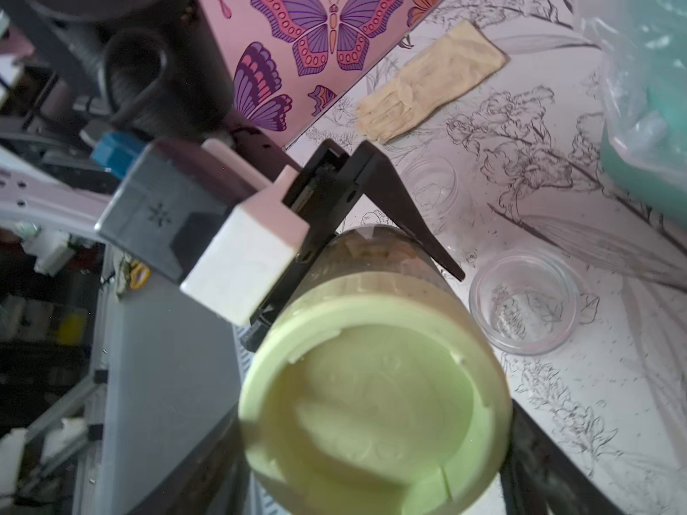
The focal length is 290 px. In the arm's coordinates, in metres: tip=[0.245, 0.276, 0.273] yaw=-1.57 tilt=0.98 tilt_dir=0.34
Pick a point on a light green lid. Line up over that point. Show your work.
Light green lid: at (356, 358)
Where the gripper would land: (375, 417)
Error right in the image ≈ 0.008 m (measured in the arm's xy plane; from this camera angle, the point appears left of the landing spot)
Error up in the image ≈ 0.014 m
Image right, in the arm's axes = (cos(yaw), sin(yaw)) = (cos(-1.57), sin(-1.57)) = (0.001, -1.000)
Image up, in the arm's axes = (-sin(yaw), cos(yaw)) = (1.000, 0.001)
Move = error right × image right + error up × image up = 0.008 × (0.001, -1.000) + 0.014 × (1.000, 0.001) = (0.014, -0.008) m
Goal = tip + move = (0.245, 0.276) + (0.014, -0.008) = (0.259, 0.268) m
Length of the move = √(0.014² + (-0.008)²) = 0.016 m
Lined up before the move (within 0.02 m)? 0.016 < 0.02, so yes
